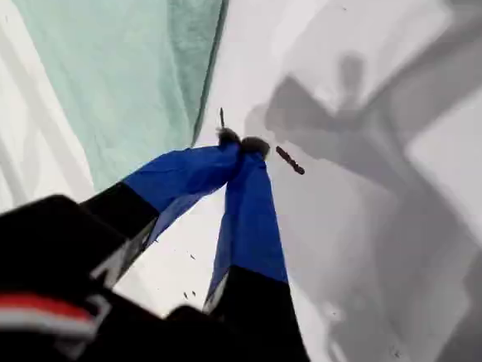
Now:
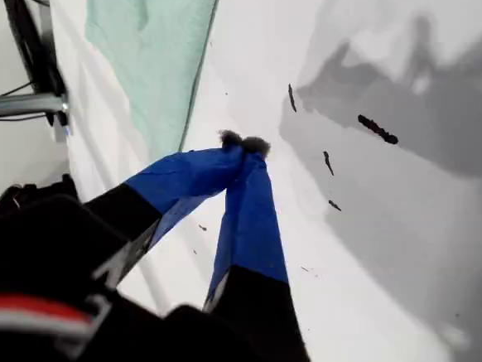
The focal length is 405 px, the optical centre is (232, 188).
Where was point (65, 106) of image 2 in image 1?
out of view
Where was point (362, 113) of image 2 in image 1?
[280, 146]
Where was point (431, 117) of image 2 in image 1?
[331, 160]
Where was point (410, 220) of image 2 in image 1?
[309, 234]
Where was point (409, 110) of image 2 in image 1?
[316, 152]
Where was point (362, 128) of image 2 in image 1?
[279, 159]
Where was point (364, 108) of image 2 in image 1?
[283, 143]
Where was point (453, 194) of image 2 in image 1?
[341, 219]
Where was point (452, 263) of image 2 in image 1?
[336, 268]
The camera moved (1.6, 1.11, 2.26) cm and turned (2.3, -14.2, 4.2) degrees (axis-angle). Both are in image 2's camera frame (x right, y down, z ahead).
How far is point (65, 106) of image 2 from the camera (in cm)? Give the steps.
In image 1: out of view, so can't triangulate
Depth by eye ≈ 62.9 cm
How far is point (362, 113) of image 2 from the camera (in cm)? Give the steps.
In image 1: (280, 146)
Lens distortion: small
With the camera's turn undone = (280, 146) rotated by (-2.3, 14.2, -4.2) degrees = (384, 153)
Disparity in y = 153 - 113 = 40 px
Pixels from centre = 153 - 188 = -35 px
Depth = (focal length × move down - pixels from centre × move ahead) / disparity = (405 × 1.11 - (-35) × 2.26) / 40 = (449.55 - (-79.1)) / 40 = 528.65 / 40 = 13.2 cm
